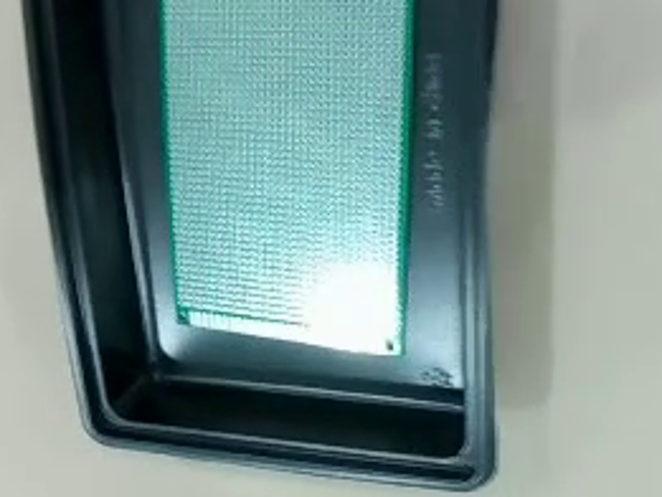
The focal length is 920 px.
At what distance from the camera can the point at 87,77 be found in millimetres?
273

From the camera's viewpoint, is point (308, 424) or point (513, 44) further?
point (308, 424)

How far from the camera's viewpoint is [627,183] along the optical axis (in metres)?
0.242

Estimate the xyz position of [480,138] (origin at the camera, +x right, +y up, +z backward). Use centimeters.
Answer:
(3.7, 2.8, -22.6)

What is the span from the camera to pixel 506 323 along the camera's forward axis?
0.266 metres

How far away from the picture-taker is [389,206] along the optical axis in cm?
26.6

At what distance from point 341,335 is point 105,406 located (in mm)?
83

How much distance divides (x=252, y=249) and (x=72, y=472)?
0.133m

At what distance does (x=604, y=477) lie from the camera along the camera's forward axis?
0.270 m

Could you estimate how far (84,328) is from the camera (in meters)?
0.288

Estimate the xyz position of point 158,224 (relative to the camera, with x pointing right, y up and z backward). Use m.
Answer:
(-0.056, 0.008, -0.294)

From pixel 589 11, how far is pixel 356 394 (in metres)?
0.138

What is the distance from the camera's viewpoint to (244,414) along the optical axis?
28.9cm

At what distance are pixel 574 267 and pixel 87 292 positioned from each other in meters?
0.150

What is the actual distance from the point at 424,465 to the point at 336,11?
13.3cm

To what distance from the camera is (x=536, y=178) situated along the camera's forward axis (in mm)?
251

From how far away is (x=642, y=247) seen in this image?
0.805 feet

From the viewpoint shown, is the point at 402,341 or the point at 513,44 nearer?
the point at 513,44

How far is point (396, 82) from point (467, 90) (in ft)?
0.109

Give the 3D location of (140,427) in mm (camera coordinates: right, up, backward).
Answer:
(-63, -58, -292)

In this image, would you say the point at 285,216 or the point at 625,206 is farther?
the point at 285,216
